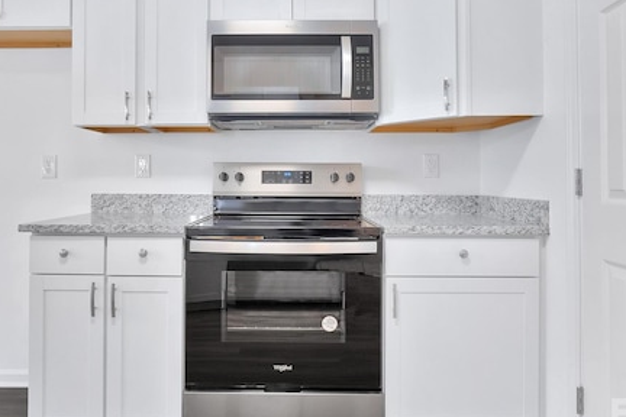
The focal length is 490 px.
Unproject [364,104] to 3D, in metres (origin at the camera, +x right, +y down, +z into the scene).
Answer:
(0.23, -0.47, 2.20)

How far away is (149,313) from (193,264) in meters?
0.27

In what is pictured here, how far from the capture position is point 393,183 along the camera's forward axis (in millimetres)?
2606

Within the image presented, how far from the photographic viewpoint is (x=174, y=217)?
97.0 inches

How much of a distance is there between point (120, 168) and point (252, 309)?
1.17 m

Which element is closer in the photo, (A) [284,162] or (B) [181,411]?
(B) [181,411]

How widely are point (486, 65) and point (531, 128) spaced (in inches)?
13.0

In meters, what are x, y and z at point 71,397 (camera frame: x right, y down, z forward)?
(-0.97, 0.75, 2.00)

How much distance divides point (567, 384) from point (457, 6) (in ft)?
4.91

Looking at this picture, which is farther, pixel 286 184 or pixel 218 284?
pixel 286 184

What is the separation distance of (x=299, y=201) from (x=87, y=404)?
1.28 m

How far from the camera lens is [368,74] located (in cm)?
219

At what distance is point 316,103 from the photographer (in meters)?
2.19

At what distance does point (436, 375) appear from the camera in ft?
6.57

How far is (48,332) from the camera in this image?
1.99 metres

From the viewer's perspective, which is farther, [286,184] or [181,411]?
[286,184]

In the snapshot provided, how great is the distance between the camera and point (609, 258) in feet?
5.23

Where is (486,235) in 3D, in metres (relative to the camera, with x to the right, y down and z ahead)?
(0.68, 0.10, 1.97)

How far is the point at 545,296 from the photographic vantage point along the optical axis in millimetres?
1982

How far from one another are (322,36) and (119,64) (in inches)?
37.2

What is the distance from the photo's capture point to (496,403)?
2.01 metres
